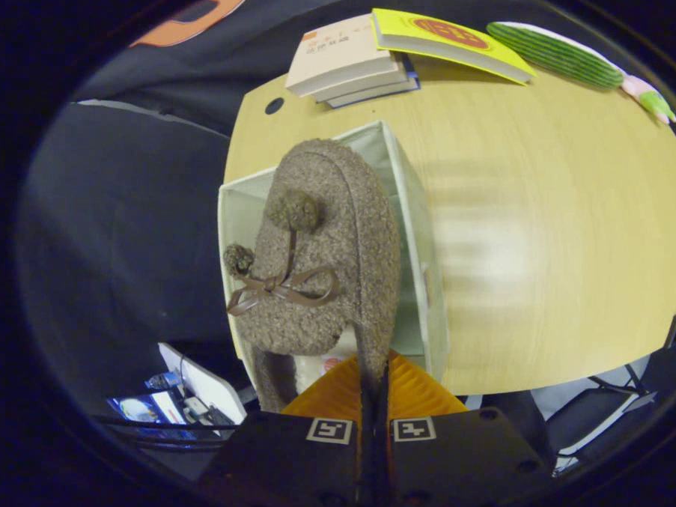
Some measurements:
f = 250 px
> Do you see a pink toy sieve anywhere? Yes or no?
no
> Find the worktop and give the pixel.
(559, 229)
